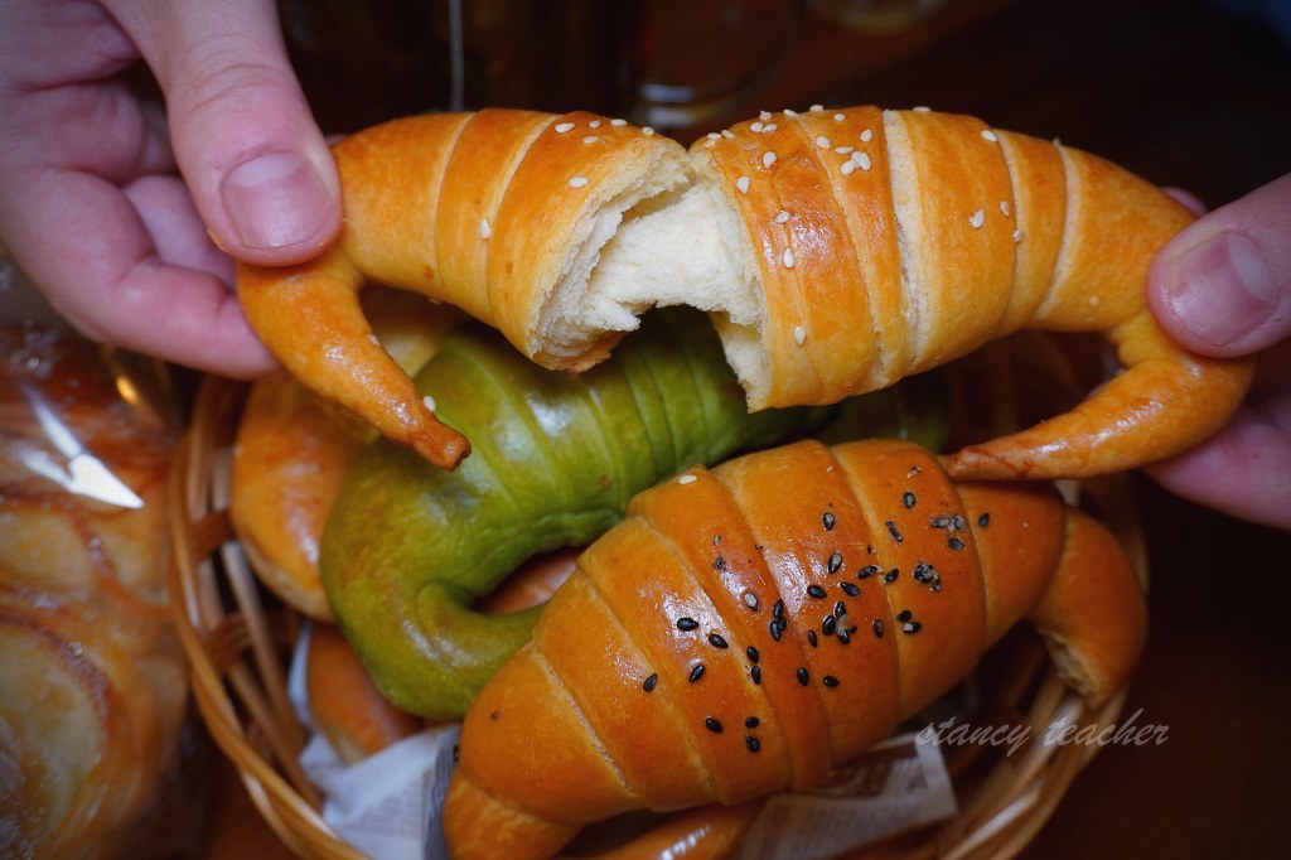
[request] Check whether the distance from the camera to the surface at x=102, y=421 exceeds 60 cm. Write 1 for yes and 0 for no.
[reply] 0
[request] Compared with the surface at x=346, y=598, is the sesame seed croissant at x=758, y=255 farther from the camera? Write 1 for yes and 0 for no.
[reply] 0
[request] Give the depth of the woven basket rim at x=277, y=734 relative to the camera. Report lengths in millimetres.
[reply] The woven basket rim at x=277, y=734 sits about 246 mm away.
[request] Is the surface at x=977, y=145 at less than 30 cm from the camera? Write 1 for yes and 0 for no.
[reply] 1
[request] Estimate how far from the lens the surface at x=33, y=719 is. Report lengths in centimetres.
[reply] About 21.2 cm.
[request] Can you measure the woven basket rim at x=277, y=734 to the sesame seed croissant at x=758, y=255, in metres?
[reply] Approximately 0.139 m.
